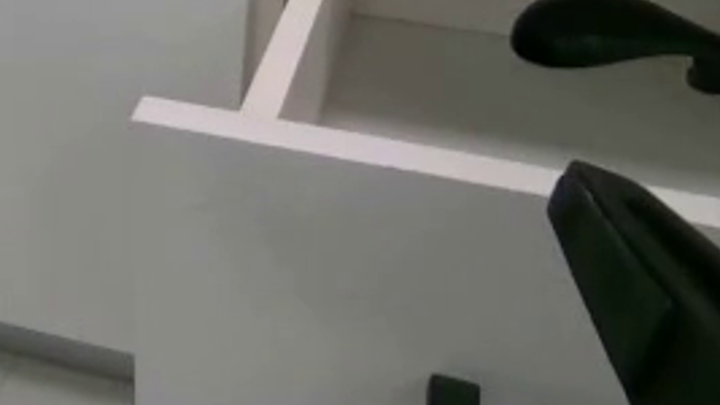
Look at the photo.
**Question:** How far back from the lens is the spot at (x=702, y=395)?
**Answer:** about 10.6 cm

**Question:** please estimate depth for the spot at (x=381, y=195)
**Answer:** about 32.1 cm

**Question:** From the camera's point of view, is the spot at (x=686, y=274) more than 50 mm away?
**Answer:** yes

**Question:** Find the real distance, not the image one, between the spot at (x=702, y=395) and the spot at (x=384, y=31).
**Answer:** about 64.2 cm

